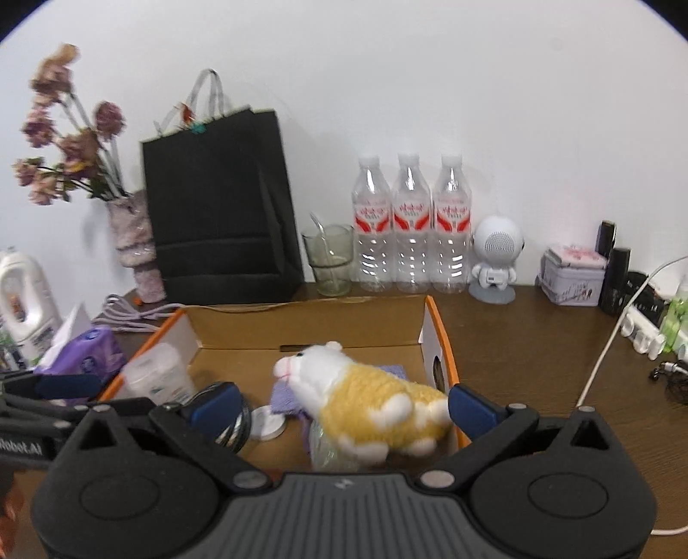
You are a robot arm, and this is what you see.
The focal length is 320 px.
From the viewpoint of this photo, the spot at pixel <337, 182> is 20.3 in away.
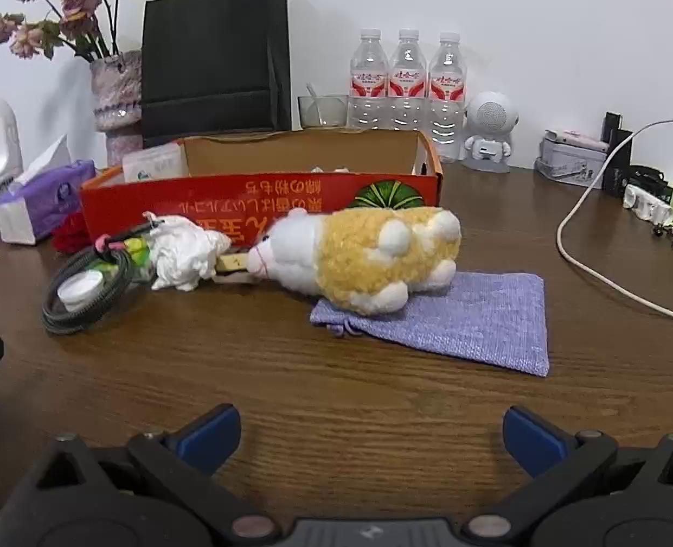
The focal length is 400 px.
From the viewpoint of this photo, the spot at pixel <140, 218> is 12.8 in away.
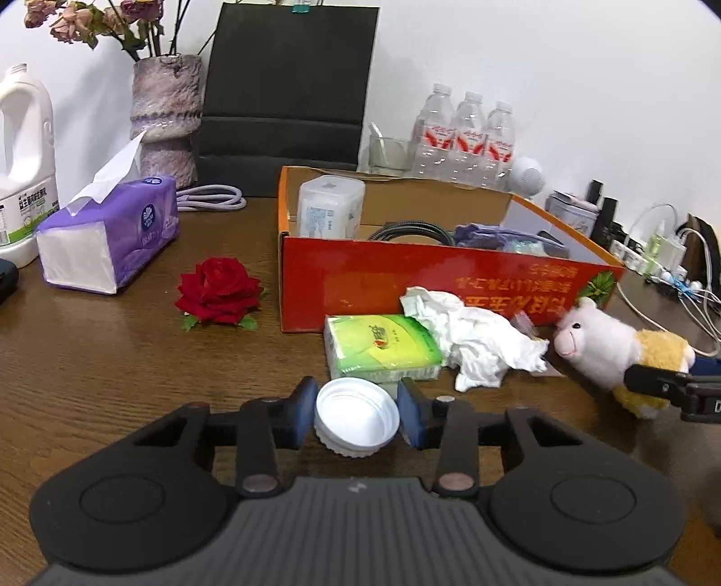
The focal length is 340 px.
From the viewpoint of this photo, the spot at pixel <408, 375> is 7.7 in away.
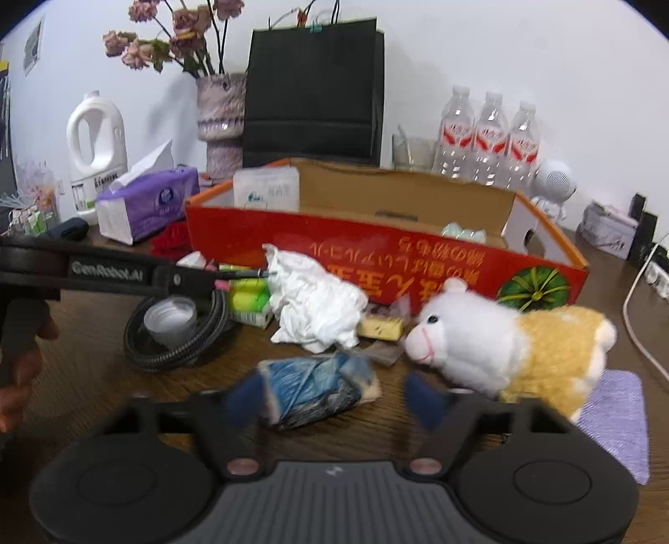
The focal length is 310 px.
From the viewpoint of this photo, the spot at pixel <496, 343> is 5.5 in away.
